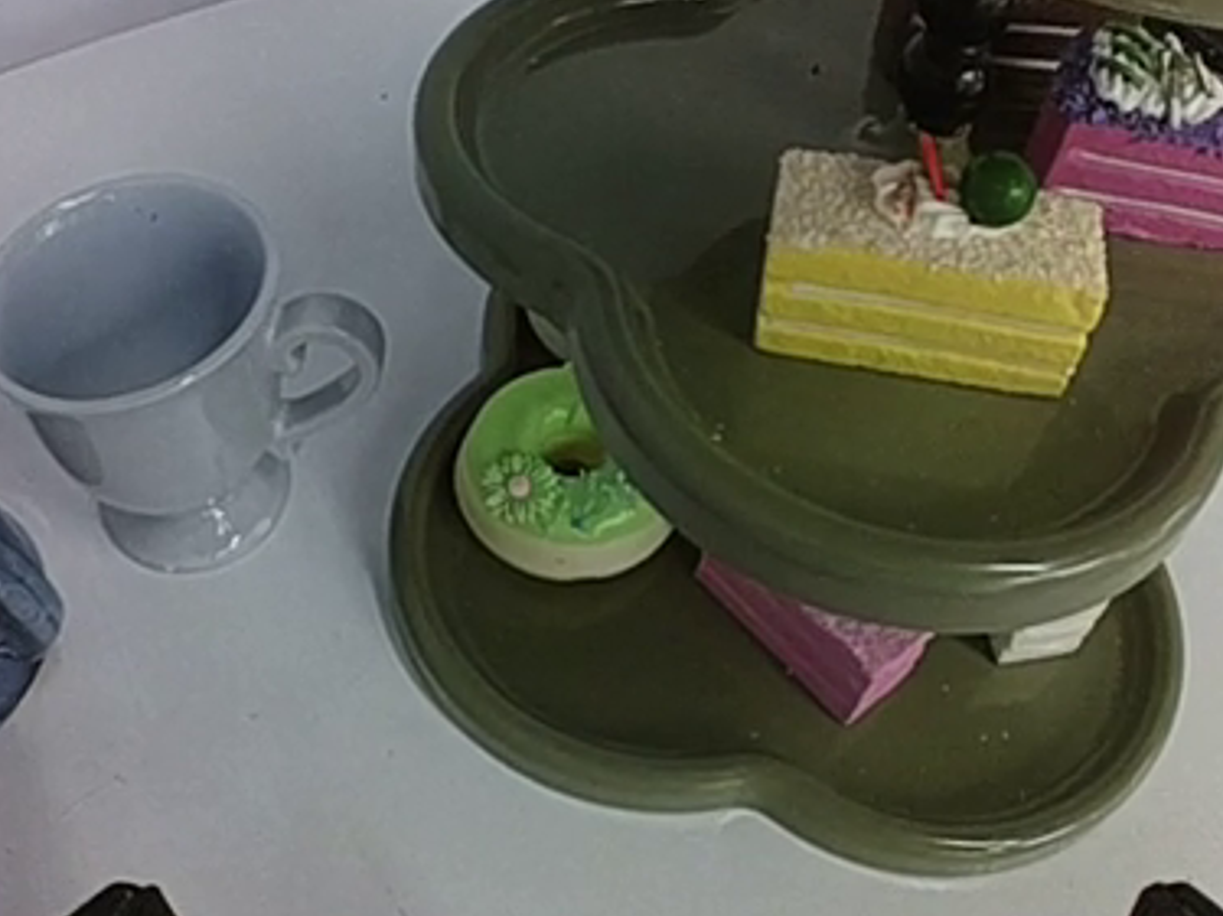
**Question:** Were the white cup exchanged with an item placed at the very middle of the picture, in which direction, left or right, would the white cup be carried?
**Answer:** Right.

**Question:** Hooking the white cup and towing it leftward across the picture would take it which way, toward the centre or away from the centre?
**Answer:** Away from the centre.

